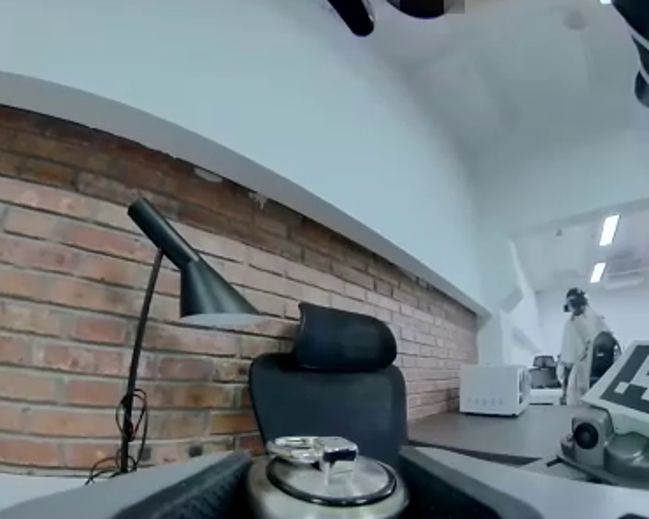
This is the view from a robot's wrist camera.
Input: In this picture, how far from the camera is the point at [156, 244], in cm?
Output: around 43 centimeters
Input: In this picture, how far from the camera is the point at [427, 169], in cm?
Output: around 141 centimeters
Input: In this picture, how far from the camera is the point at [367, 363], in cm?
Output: around 68 centimeters
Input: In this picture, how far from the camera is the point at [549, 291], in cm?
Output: around 414 centimeters
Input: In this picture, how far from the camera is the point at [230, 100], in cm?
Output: around 61 centimeters
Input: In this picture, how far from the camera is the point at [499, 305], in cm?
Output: around 177 centimeters
